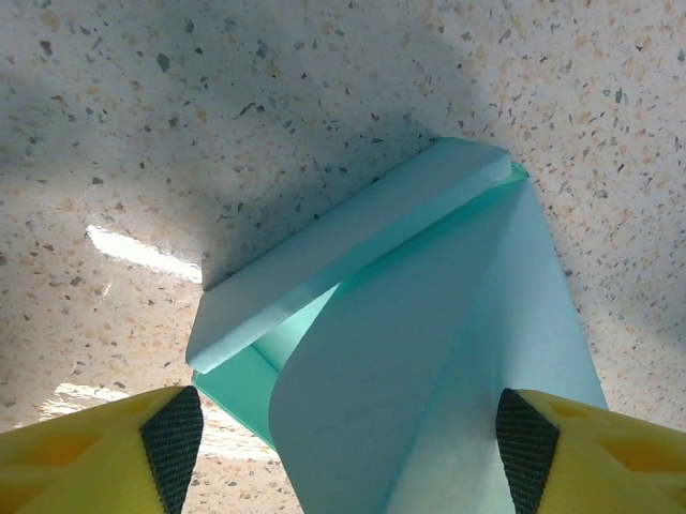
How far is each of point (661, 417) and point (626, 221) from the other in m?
0.159

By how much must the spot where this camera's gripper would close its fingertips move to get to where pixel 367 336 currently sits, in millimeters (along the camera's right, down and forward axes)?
(4, -15, 5)

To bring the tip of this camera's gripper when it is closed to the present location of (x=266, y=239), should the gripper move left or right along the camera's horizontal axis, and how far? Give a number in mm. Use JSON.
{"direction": "left", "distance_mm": 28}

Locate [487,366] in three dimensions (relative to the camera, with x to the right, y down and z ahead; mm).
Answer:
(32, 25, 93)

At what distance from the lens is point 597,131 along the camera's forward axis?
0.156m

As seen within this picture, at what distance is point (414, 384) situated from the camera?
0.083 metres

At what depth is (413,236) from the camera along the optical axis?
0.117 m

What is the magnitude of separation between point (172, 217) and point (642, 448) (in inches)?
5.11

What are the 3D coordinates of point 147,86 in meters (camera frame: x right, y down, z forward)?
(-0.054, -0.047, 0.115)

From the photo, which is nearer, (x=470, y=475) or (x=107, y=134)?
(x=470, y=475)

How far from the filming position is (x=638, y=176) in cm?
17.1

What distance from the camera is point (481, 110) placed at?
0.465 ft

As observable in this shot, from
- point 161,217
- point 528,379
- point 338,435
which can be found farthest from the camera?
point 161,217

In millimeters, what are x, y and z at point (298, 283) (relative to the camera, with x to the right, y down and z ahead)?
(-12, 7, 110)

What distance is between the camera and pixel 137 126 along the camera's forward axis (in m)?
0.119

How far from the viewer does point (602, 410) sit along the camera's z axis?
7.7 cm

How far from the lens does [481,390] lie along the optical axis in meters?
0.092

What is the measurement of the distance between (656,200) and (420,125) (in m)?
0.119

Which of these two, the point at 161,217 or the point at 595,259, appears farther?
the point at 595,259

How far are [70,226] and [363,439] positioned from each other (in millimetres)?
108

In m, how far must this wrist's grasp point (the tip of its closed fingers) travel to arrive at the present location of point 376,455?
0.017

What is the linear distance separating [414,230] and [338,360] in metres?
0.039

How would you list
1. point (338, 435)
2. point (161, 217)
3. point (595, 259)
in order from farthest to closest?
point (595, 259) > point (161, 217) > point (338, 435)

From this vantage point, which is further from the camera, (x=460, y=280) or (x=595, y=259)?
(x=595, y=259)

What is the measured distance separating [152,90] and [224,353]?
0.076 meters

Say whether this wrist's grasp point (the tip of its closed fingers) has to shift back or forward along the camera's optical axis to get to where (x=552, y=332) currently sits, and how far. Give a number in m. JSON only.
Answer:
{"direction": "forward", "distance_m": 0.026}

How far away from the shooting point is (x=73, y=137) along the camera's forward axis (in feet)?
0.380
